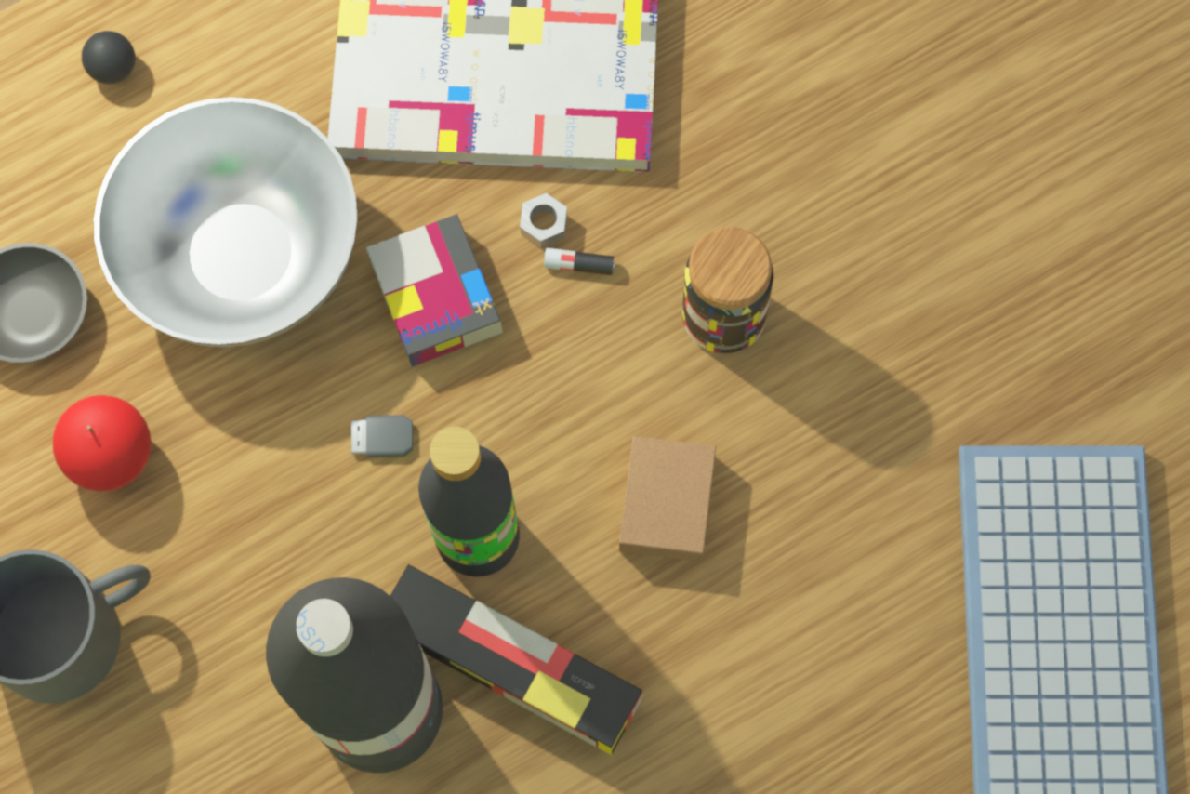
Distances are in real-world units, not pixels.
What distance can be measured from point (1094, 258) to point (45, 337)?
766 mm

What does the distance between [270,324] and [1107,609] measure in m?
0.623

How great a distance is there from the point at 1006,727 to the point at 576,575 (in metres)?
0.314

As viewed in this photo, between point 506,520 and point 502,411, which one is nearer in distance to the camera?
point 506,520

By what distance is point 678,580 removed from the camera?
1604 millimetres

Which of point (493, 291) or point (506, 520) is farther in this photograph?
point (493, 291)

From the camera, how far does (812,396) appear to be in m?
1.641

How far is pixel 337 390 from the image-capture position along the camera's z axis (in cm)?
164.7

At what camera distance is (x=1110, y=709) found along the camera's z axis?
61.34 inches

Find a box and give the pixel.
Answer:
(516, 661)

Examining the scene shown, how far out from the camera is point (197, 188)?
167.9 centimetres

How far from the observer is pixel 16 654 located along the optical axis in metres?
1.591

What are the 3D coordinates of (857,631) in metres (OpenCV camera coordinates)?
(0.183, 0.164, 1.593)

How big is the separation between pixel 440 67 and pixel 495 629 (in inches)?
16.81

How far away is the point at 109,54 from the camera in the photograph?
168.2cm

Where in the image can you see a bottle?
(355, 674)

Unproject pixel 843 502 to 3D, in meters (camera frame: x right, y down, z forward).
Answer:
(0.176, 0.075, 1.619)

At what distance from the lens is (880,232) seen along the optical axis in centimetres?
167.6

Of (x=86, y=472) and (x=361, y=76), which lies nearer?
(x=86, y=472)
